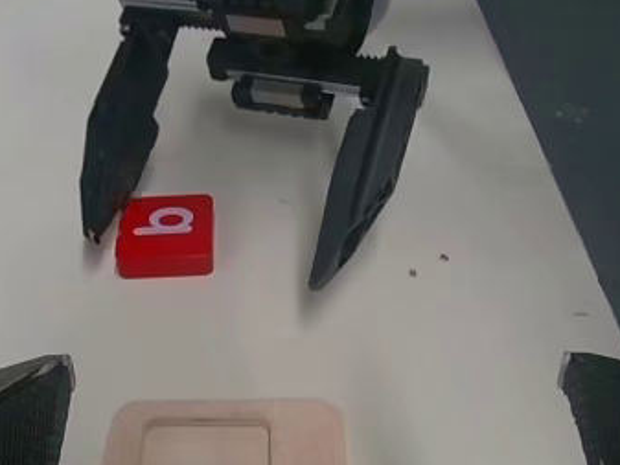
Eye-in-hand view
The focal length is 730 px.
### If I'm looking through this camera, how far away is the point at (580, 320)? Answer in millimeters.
The camera is 235 mm from the point at (580, 320).

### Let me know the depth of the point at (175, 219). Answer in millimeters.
About 253 mm from the camera.

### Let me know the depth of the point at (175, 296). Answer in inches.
That's 9.5 in.

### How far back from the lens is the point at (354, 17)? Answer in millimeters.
It's roughly 242 mm from the lens.

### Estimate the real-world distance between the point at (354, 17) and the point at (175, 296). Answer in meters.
0.108 m

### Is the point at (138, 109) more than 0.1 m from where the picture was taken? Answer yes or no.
Yes.

